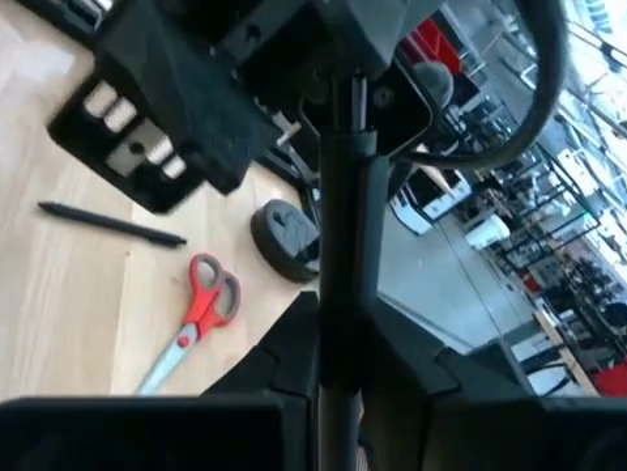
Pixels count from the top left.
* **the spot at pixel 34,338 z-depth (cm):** 27.5
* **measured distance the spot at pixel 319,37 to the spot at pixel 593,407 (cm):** 14.2
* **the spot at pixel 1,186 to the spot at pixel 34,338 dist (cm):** 13.1
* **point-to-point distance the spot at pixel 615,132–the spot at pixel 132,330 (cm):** 572.8
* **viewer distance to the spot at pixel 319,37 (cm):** 14.9
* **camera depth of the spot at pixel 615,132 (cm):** 475.1
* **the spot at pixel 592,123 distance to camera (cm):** 488.8
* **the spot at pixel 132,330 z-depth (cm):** 33.6
